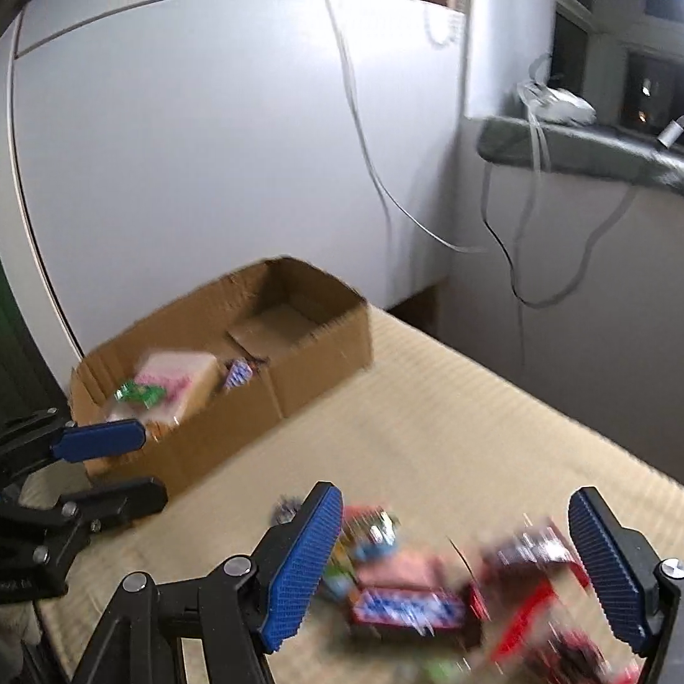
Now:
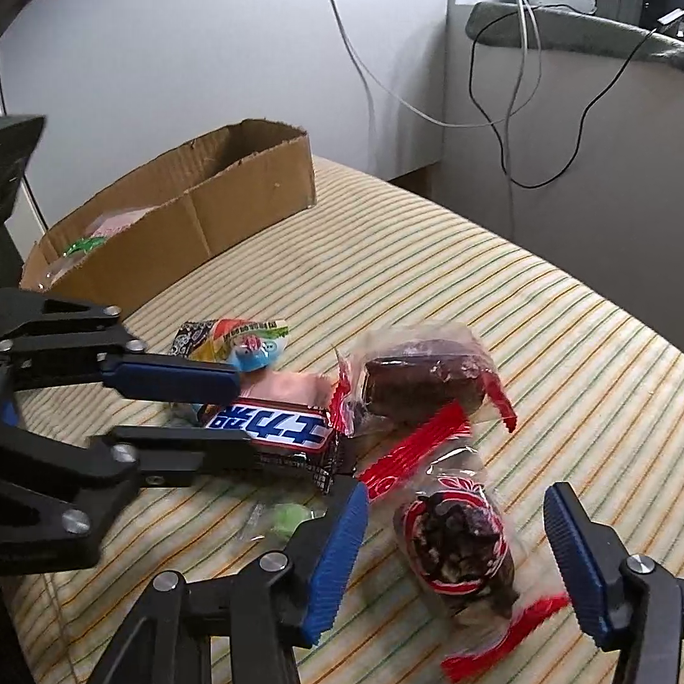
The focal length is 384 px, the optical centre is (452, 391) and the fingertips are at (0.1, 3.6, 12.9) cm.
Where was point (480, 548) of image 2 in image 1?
[574, 651]
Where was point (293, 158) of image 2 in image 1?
[357, 329]
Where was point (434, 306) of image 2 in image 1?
[508, 487]
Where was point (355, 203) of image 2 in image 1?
[410, 367]
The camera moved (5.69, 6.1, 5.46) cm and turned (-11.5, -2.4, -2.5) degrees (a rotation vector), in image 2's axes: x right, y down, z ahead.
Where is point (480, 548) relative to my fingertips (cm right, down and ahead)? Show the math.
Same point in image 1: (574, 651)
Lens distortion: too large to triangulate
Depth ≈ 10.7 cm
Right of the camera ≈ 0.8 cm
Down from the camera ≈ 4.6 cm
From the fingertips = (right, down, depth) − fingertips = (0.8, 4.6, 10.7) − (0.1, 3.6, 12.9) = (0.7, 1.0, -2.2) cm
Between the fingers? yes
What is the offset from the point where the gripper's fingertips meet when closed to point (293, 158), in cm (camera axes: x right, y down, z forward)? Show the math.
Same point in image 1: (357, 329)
Lens distortion: too large to triangulate
Depth ≈ 22.6 cm
Right of the camera ≈ -11.7 cm
Down from the camera ≈ -17.2 cm
From the fingertips = (right, down, depth) − fingertips = (-11.7, -17.2, 22.6) − (0.1, 3.6, 12.9) = (-11.8, -20.8, 9.7) cm
Between the fingers? no
